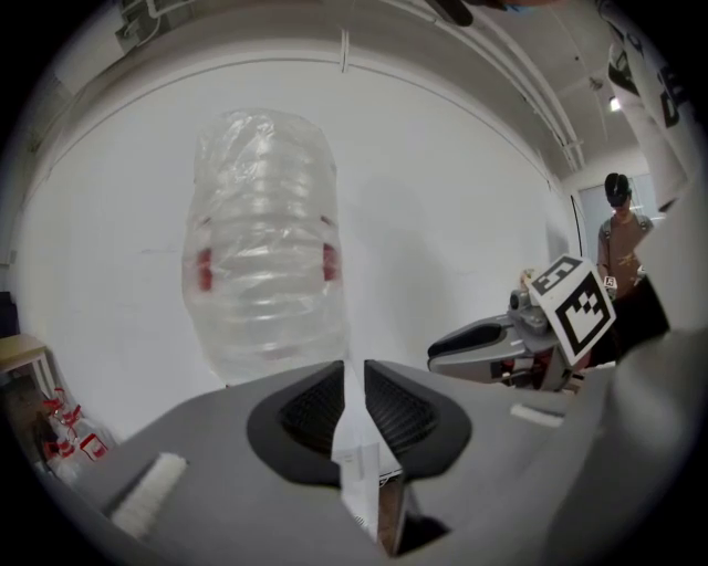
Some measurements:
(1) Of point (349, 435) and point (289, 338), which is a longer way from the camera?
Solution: point (349, 435)
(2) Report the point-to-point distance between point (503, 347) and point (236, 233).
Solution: approx. 11.9 in
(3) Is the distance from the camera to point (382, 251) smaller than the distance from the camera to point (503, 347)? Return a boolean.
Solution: false
